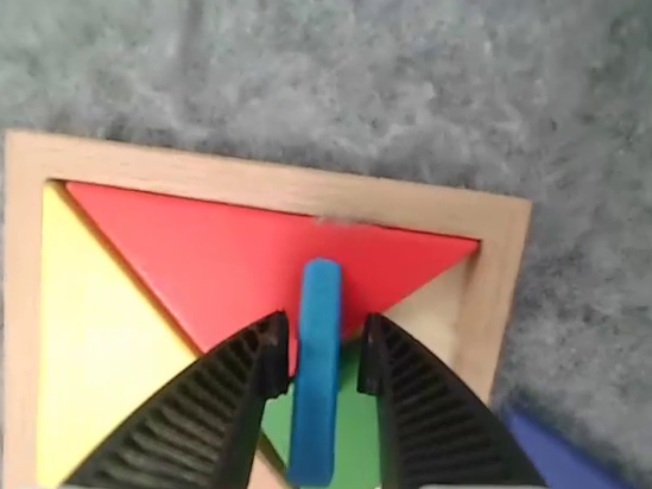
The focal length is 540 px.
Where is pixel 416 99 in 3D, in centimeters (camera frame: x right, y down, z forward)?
(2.1, -3.4, 12.8)

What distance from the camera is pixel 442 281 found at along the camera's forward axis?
0.436ft

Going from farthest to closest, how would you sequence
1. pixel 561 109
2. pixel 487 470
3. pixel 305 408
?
pixel 561 109
pixel 305 408
pixel 487 470

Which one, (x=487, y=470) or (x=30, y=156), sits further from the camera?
(x=30, y=156)

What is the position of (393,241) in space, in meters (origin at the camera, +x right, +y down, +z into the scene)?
(0.015, -0.001, 0.123)

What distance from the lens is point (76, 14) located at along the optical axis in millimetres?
126

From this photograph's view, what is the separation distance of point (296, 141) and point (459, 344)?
0.07m

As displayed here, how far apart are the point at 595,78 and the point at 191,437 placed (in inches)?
4.54

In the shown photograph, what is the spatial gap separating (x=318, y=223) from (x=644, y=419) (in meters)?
0.10

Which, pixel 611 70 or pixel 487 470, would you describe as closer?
pixel 487 470

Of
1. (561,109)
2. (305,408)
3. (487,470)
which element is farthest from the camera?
(561,109)

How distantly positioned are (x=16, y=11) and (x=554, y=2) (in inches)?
4.89

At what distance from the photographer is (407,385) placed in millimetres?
101

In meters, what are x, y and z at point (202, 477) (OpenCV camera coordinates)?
(-0.018, 0.035, 0.081)

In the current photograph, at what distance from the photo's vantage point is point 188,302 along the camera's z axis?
0.13m

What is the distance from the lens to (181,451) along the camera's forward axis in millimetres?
85

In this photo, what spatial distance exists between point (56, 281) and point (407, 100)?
95mm

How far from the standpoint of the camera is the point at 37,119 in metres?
0.13

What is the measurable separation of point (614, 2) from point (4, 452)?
0.19m

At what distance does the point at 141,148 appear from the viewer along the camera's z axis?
0.402 feet

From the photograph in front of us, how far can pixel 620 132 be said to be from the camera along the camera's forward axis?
12.8 centimetres

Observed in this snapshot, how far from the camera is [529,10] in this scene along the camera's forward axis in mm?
123

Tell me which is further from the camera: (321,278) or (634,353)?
(634,353)
